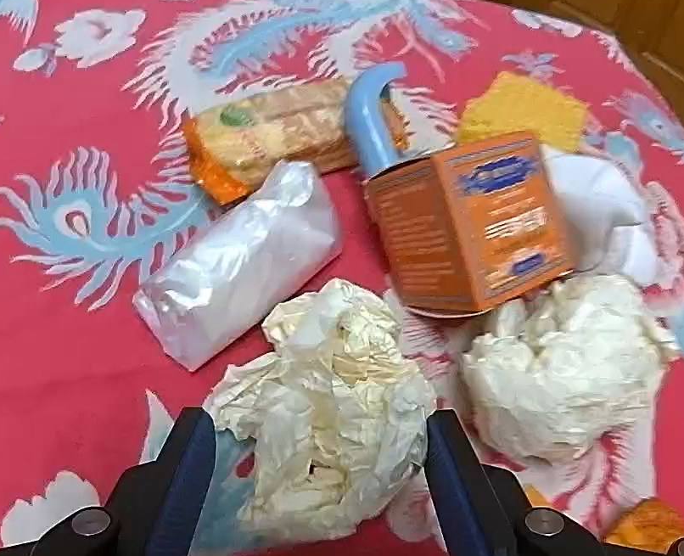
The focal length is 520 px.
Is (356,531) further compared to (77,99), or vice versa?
(77,99)

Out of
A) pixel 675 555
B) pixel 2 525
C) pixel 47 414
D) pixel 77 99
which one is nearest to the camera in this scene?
pixel 675 555

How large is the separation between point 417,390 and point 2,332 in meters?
0.140

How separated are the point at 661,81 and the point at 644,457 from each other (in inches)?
61.00

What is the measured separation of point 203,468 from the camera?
0.104 m

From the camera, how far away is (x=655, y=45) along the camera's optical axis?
122.9 centimetres

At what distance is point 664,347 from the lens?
14.1 centimetres

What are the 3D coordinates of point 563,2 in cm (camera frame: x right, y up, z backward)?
(67.2, 82.6, -132.1)

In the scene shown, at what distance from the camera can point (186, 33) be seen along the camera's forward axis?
0.910 feet

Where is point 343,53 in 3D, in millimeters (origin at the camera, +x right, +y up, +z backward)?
(1, 129, -283)

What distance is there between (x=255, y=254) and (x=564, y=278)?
0.099m

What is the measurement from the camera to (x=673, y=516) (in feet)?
0.438

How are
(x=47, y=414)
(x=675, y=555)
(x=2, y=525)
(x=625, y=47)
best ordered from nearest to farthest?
(x=675, y=555)
(x=2, y=525)
(x=47, y=414)
(x=625, y=47)

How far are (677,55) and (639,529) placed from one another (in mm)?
1575

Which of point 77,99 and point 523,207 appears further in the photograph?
point 77,99

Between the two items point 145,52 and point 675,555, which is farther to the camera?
point 145,52

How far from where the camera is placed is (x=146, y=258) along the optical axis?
181 mm

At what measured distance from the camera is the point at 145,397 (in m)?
0.152

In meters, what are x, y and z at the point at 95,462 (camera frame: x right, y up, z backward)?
(-0.073, -0.055, -0.137)

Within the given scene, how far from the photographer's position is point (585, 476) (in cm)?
15.6

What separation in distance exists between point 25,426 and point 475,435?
0.475ft

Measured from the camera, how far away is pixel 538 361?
0.136 metres

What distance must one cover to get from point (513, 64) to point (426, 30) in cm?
6.2
